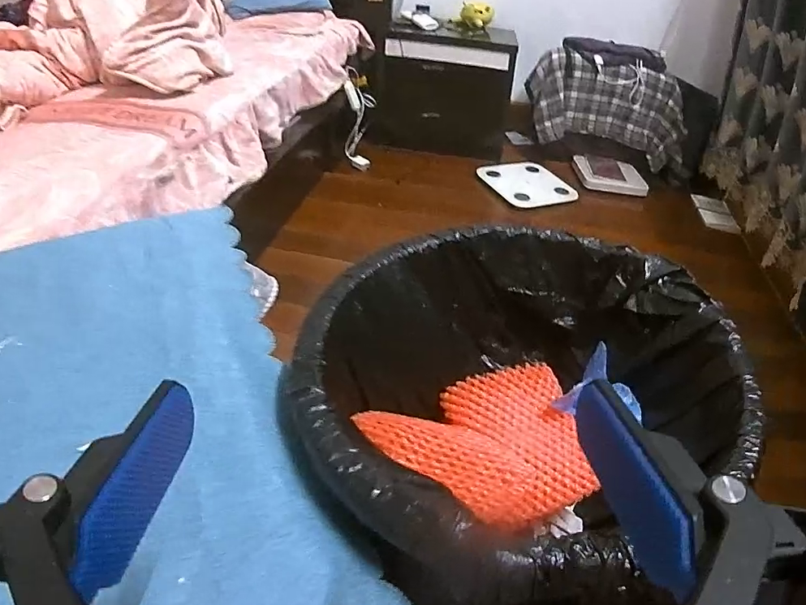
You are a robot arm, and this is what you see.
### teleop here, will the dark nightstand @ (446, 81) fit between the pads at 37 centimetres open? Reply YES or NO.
NO.

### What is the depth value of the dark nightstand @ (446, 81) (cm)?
Approximately 174.9 centimetres.

